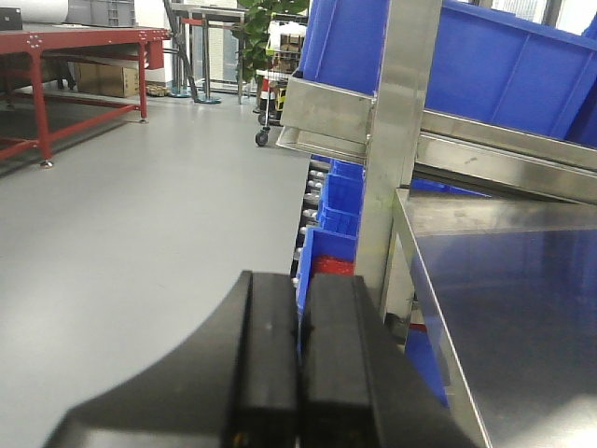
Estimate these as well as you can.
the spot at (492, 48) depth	27.2 inches
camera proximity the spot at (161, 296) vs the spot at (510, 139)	The spot at (510, 139)
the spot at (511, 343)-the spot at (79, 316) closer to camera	The spot at (511, 343)
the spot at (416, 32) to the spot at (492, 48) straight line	8.0 inches
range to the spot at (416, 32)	21.9 inches
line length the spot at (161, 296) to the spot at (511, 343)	52.3 inches
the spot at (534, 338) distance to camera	13.5 inches
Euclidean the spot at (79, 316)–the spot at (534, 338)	53.0 inches
